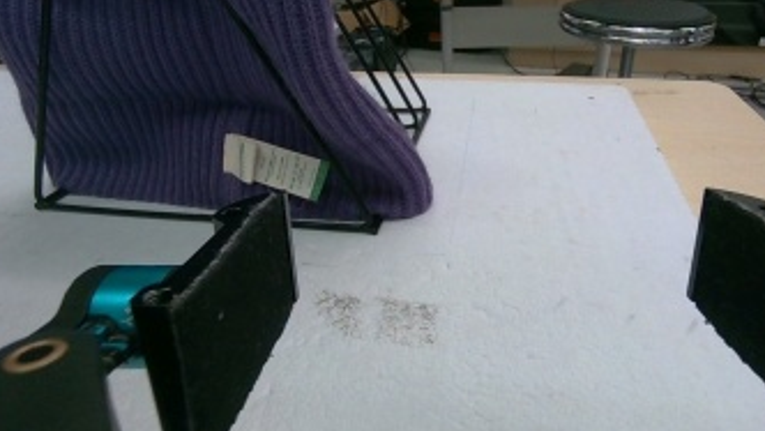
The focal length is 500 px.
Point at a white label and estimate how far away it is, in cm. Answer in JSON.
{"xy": [266, 164], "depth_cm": 25.2}
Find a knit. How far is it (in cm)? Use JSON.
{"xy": [164, 84], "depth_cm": 24.4}
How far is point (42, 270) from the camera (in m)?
0.23
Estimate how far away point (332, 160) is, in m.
0.23
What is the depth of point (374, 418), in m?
0.16
